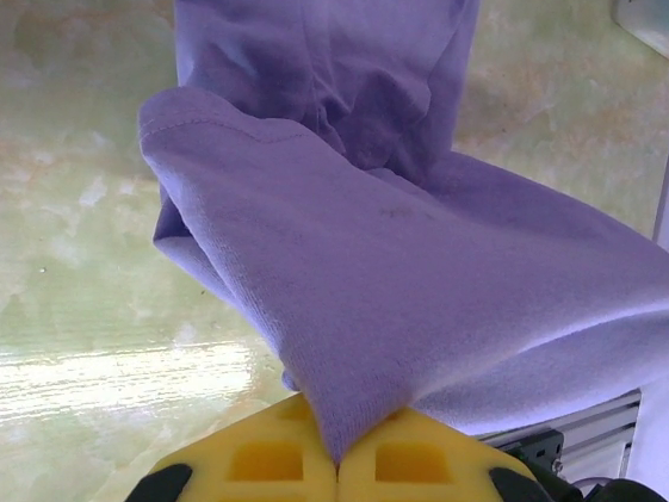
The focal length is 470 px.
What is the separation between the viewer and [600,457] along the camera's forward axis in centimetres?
59.4

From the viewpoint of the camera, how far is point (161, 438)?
246 millimetres

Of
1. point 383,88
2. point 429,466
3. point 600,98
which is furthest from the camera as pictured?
point 600,98

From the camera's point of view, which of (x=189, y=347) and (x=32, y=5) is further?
(x=189, y=347)

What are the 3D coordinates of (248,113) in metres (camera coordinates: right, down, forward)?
(-0.041, -0.065, 0.220)

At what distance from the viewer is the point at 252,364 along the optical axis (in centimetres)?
27.1

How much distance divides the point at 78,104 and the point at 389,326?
17.8 centimetres

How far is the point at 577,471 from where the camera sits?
55.9 cm

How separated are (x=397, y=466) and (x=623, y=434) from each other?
2.311 ft

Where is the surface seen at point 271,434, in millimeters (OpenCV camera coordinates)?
(-10, 29, 73)

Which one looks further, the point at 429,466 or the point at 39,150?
the point at 39,150

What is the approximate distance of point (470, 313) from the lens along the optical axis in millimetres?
104

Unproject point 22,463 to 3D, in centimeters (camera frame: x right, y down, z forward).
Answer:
(-14.0, 9.5, 20.9)

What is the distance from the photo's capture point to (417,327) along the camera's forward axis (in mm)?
94

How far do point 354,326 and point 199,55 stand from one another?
170mm

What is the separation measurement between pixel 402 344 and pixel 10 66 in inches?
7.56

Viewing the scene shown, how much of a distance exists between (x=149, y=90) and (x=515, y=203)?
0.614 ft

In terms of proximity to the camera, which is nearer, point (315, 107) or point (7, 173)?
point (7, 173)

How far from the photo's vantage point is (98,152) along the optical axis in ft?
0.674

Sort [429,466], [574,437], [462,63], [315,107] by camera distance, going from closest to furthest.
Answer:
1. [429,466]
2. [315,107]
3. [462,63]
4. [574,437]

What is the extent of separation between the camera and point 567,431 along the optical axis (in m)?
0.526

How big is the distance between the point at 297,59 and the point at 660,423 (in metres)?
0.680

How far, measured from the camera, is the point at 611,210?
50.1 cm
